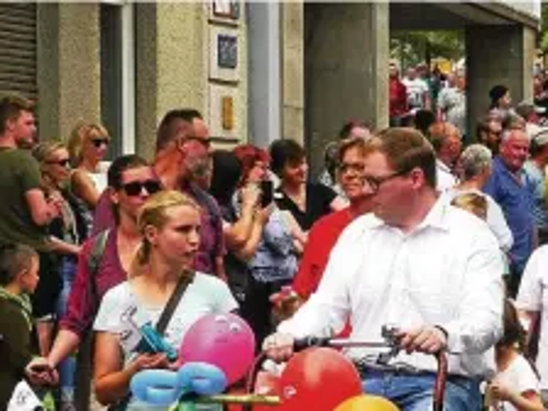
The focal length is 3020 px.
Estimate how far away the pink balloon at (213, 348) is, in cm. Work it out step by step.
Opposite edges: (178, 350), (257, 350)
Actual span ≈ 25.7 cm
Apparent span = 257 - 178 = 79 px
Depth = focal length * actual span / apparent span = 3020 * 25.7 / 79 = 982.5 cm
